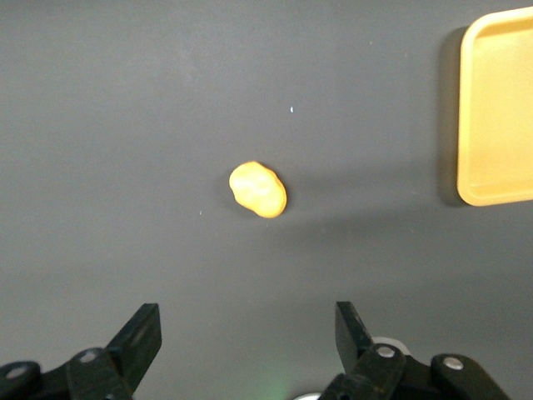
Q1. Does the yellow-tan potato surpass 3.8 centimeters in width? Yes or no?
A1. Yes

Q2. What distance is the yellow-tan potato from the camera at? No need to be exact.
A2. Roughly 47 centimeters

